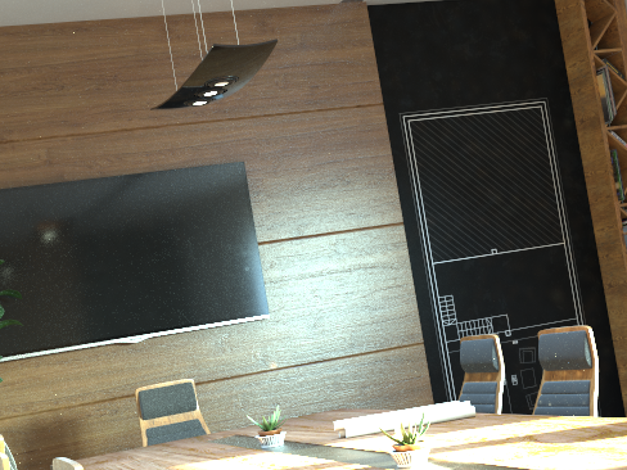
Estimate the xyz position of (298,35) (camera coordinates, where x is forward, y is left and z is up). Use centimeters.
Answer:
(871, 12, 150)

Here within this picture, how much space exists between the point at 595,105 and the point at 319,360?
3.01 meters

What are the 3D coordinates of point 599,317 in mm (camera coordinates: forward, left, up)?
(9493, -2356, -690)

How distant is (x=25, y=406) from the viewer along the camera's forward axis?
761 cm

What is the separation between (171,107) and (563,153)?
15.2 feet

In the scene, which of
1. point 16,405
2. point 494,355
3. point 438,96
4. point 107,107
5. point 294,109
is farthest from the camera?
point 438,96

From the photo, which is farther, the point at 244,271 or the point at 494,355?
the point at 244,271

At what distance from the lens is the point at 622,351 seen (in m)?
9.21

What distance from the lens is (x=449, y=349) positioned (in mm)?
8947

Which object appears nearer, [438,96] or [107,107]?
[107,107]

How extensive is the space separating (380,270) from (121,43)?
2554 millimetres

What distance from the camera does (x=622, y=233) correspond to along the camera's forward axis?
908 cm

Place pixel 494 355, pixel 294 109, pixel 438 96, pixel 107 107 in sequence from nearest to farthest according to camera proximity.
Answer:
pixel 494 355, pixel 107 107, pixel 294 109, pixel 438 96

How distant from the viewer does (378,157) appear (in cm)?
883

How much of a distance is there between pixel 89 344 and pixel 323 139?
2373 mm

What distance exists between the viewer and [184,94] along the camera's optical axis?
553 centimetres

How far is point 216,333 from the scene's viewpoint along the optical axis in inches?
322

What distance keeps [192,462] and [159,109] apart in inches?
74.8

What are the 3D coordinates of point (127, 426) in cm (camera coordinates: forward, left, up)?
(784, 130, -134)

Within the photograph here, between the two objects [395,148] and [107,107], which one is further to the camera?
[395,148]

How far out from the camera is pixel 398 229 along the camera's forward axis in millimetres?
8812

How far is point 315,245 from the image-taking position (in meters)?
8.54

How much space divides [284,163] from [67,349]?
84.4 inches
